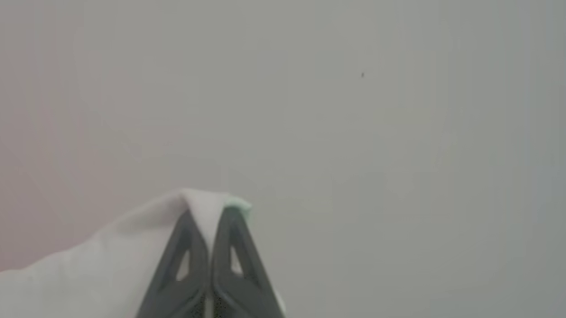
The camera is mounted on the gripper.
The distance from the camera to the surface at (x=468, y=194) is 30.9 cm.
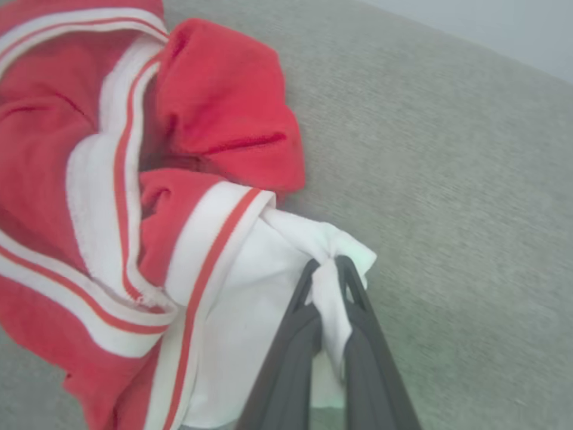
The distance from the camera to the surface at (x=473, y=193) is 17.6 cm.
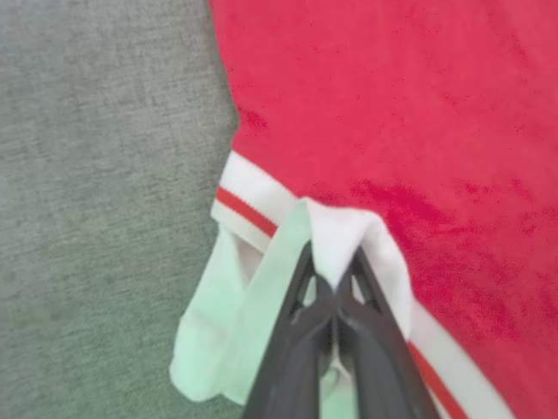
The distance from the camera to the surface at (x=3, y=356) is 12.4 cm.
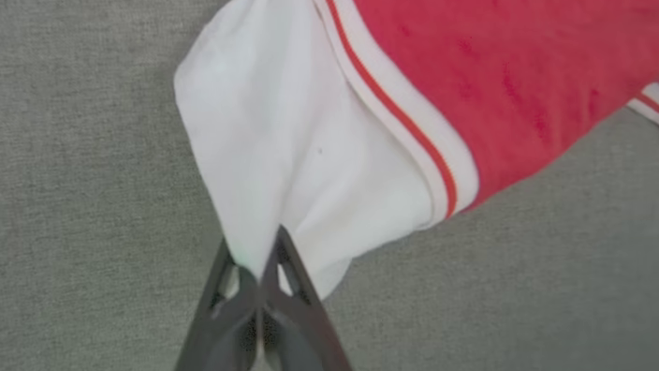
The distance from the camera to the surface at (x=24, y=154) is 15.2 cm.
